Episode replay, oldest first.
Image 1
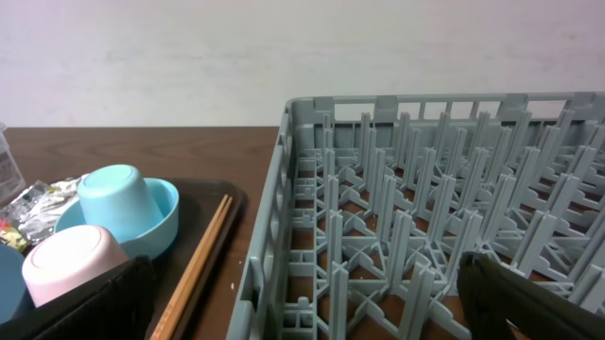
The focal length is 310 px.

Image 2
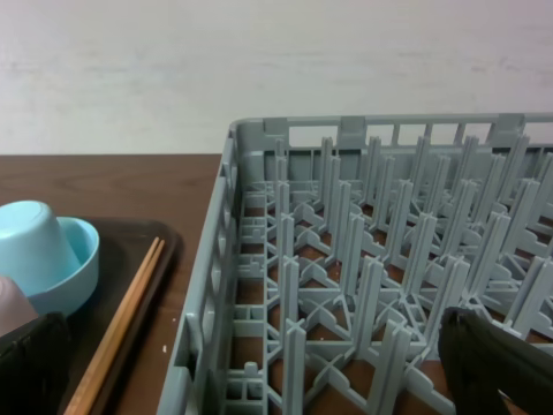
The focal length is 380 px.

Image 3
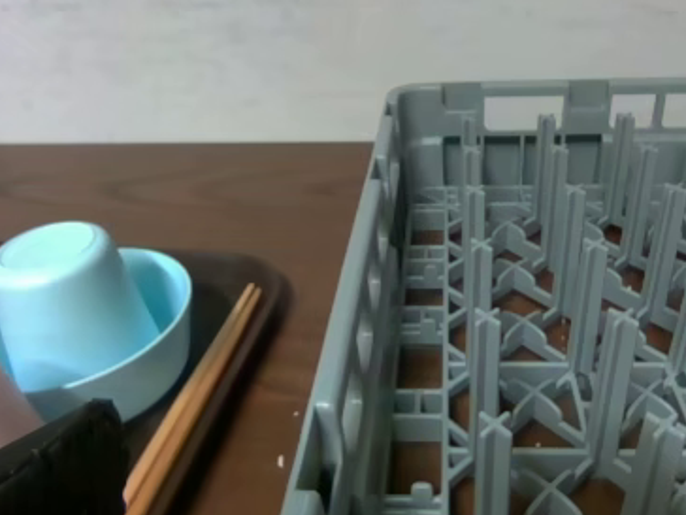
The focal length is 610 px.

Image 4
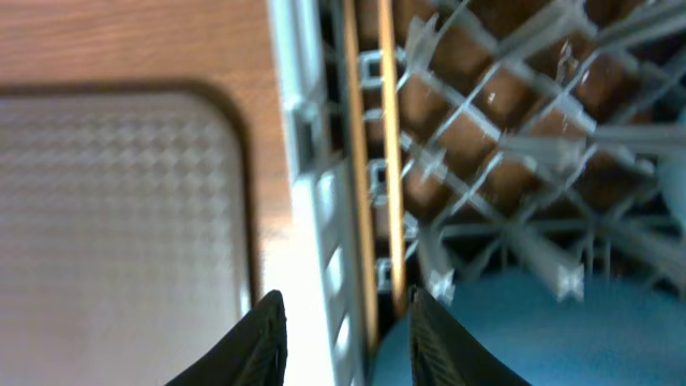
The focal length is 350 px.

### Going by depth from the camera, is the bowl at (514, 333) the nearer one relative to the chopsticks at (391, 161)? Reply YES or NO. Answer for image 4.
YES

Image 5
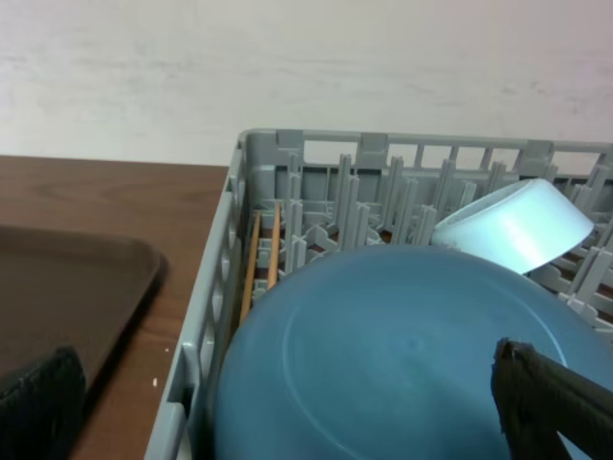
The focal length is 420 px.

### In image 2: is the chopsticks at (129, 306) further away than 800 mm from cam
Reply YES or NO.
NO

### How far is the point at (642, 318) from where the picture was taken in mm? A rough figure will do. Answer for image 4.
Estimated at 139 mm.

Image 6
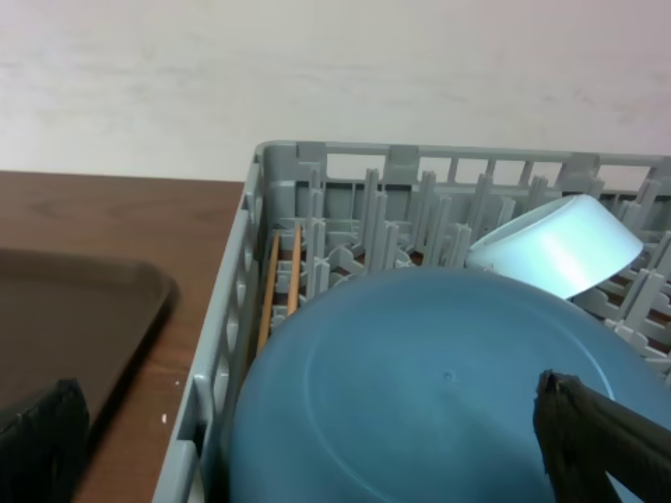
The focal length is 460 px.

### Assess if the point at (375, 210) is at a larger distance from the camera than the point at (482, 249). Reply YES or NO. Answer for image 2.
YES

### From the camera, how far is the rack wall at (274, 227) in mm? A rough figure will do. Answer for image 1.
It's about 240 mm away.

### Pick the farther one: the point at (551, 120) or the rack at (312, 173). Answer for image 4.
The point at (551, 120) is the more distant one.

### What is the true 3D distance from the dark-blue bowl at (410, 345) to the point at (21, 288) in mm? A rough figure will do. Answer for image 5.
About 347 mm, straight-line.

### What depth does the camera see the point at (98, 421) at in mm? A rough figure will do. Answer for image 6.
It's about 275 mm away.

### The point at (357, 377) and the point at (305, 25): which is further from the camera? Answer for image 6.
Looks like the point at (305, 25).

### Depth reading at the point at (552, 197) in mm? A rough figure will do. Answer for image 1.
About 284 mm from the camera.

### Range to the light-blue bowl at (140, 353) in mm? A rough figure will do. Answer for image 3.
Estimated at 319 mm.

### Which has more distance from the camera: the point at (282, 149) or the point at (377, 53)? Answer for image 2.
The point at (377, 53), by depth.

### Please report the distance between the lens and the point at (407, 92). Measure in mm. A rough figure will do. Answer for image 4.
Approximately 223 mm.

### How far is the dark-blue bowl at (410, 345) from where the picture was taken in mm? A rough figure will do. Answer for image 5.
About 174 mm.

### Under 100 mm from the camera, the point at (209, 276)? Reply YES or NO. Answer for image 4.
NO

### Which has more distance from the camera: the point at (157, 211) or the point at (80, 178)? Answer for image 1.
The point at (80, 178) is the more distant one.

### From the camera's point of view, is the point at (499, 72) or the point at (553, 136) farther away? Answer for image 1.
It's the point at (499, 72).

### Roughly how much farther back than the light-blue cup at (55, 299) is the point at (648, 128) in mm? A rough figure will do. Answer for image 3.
111 mm more distance.

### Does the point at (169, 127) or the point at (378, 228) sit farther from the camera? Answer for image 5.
The point at (169, 127) is the farther one.

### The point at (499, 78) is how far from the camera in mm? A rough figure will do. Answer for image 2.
About 536 mm from the camera.

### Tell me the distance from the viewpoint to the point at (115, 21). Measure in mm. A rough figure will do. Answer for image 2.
503 mm from the camera.

